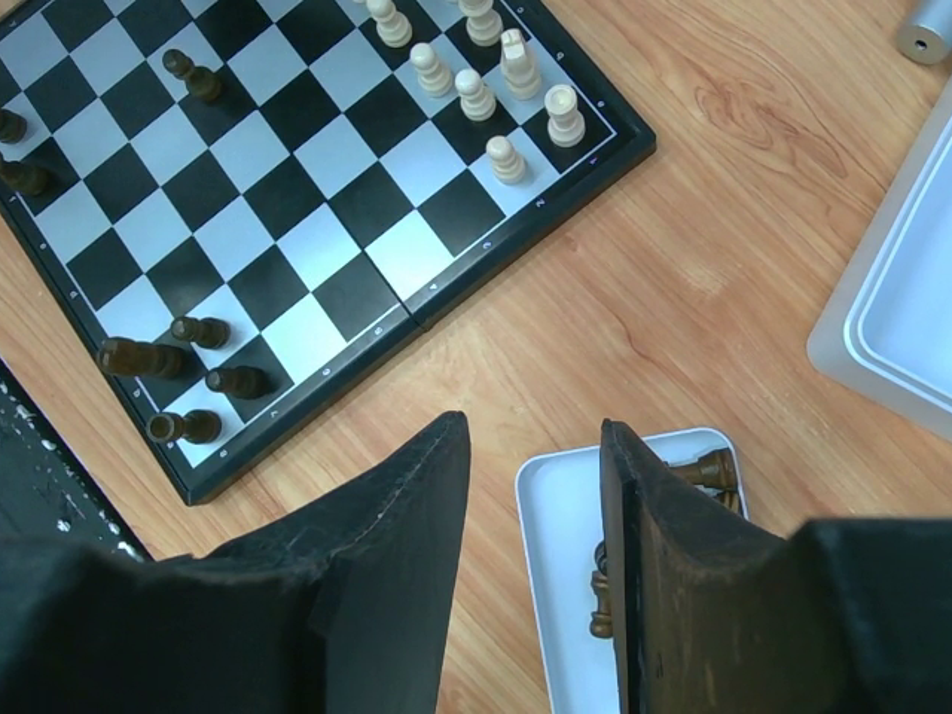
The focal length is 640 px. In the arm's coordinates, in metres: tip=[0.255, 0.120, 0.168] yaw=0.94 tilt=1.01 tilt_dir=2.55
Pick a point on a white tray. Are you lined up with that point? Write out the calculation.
White tray: pixel (557, 479)
Going straight down, the gripper lands at: (571, 433)
Error right in the picture: about -0.007 m
Error up in the picture: about -0.021 m
Picture right, in the arm's axes = (cos(yaw), sin(yaw)) = (cos(0.94), sin(0.94)) = (0.590, 0.808)
Picture up, in the arm's axes = (-sin(yaw), cos(yaw)) = (-0.808, 0.590)
Move = error right * picture right + error up * picture up = -0.007 * (0.590, 0.808) + (-0.021) * (-0.808, 0.590) = (0.013, -0.018) m
Target = tip + move = (0.255, 0.120) + (0.013, -0.018) = (0.268, 0.102) m
Length of the move = sqrt(0.013^2 + (-0.018)^2) = 0.022 m
Lined up (within 0.02 m)? 0.022 >= 0.02, so no
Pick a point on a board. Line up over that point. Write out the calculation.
Board: pixel (293, 208)
Going straight down, the gripper lands at: (571, 433)
Error right in the picture: about -0.135 m
Error up in the picture: about 0.110 m
Picture right, in the arm's axes = (cos(yaw), sin(yaw)) = (cos(0.94), sin(0.94)) = (0.590, 0.808)
Picture up, in the arm's axes = (-sin(yaw), cos(yaw)) = (-0.808, 0.590)
Move = error right * picture right + error up * picture up = -0.135 * (0.590, 0.808) + 0.110 * (-0.808, 0.590) = (-0.169, -0.044) m
Target = tip + move = (0.255, 0.120) + (-0.169, -0.044) = (0.086, 0.076) m
Length of the move = sqrt((-0.169)^2 + (-0.044)^2) = 0.175 m
Lined up before moving (within 0.02 m)? 0.175 >= 0.02, so no
